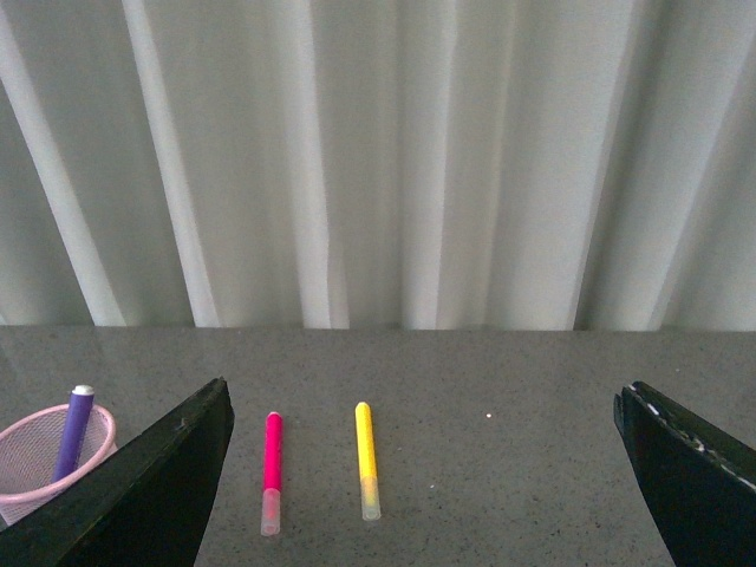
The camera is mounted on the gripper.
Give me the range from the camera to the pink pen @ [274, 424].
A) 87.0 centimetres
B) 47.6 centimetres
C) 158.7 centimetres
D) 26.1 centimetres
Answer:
B) 47.6 centimetres
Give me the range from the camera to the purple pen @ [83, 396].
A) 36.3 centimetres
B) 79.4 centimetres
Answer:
A) 36.3 centimetres
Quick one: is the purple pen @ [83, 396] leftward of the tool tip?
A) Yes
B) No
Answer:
A) Yes
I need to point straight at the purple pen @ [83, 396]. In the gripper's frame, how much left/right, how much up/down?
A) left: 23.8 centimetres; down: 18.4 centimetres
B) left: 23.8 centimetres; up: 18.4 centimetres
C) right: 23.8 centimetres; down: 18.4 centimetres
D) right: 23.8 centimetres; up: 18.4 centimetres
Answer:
A) left: 23.8 centimetres; down: 18.4 centimetres
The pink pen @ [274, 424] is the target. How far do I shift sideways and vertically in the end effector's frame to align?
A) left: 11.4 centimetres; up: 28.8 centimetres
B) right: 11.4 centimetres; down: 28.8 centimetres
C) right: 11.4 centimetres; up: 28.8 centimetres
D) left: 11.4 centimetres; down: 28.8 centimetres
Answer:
D) left: 11.4 centimetres; down: 28.8 centimetres
